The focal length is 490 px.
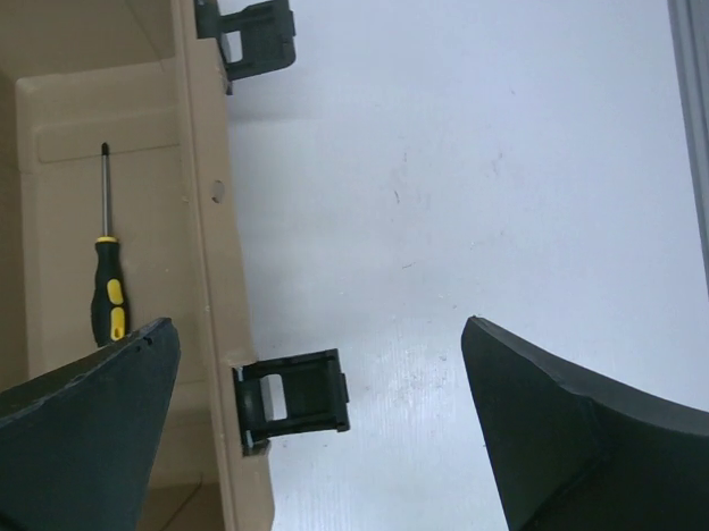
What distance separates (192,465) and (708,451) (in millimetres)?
431

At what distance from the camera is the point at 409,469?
0.432 m

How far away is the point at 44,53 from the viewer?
429 millimetres

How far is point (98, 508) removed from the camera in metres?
0.094

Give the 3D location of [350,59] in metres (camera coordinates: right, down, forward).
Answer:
(-0.005, -0.208, 0.496)

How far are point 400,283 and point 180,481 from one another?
26.1 centimetres

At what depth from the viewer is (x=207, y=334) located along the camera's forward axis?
0.272m

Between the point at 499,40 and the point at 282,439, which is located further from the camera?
the point at 499,40

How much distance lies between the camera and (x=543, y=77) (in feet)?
1.656

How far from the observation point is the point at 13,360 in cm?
39.7

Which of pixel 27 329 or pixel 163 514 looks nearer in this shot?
pixel 163 514

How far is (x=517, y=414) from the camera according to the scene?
0.362ft

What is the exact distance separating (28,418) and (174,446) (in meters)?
0.386

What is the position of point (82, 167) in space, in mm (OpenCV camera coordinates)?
(-261, -94, 454)

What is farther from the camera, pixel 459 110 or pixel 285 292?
pixel 459 110

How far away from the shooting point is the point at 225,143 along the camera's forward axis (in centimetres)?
29.5

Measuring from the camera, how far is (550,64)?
508 mm

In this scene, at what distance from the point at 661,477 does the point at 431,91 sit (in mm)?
477

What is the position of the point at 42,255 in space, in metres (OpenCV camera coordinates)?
(-0.291, -0.009, 0.438)

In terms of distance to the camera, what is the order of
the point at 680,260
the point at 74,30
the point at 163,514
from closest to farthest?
the point at 163,514
the point at 74,30
the point at 680,260

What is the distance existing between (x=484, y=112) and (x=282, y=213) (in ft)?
0.735

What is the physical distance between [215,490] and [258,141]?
0.317 m

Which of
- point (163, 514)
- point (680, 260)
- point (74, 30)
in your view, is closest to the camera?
point (163, 514)
